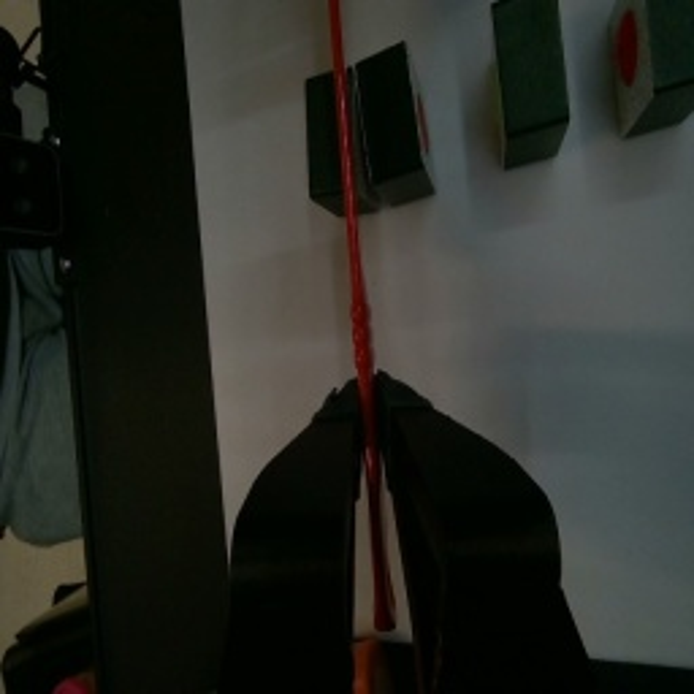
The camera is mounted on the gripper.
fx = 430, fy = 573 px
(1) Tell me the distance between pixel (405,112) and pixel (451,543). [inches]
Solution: approx 4.7 in
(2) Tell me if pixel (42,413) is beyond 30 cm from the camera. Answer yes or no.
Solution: Yes.
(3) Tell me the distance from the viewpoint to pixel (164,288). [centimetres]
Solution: It's 24.0 cm away.
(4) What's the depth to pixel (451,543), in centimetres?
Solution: Approximately 7.0 cm.
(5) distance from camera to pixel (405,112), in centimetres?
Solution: 15.1 cm.
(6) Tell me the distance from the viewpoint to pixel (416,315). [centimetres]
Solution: About 19.2 cm from the camera.
